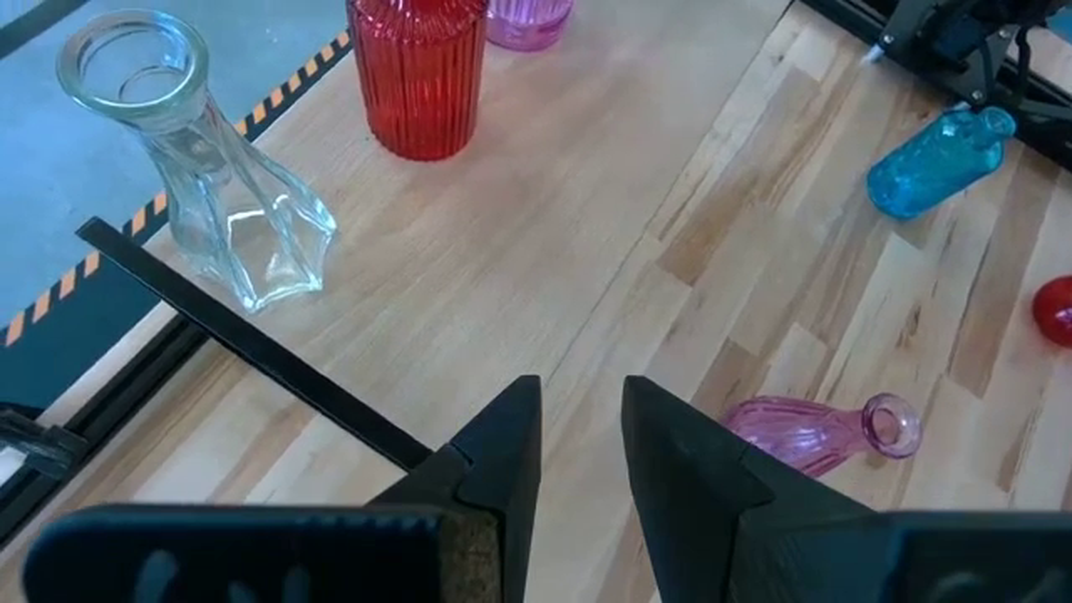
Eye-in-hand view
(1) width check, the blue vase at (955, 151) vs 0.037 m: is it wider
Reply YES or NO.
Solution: YES
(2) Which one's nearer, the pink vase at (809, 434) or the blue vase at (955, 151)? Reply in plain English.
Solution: The closer one is the pink vase.
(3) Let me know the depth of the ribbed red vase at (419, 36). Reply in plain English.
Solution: It's 0.225 m away.
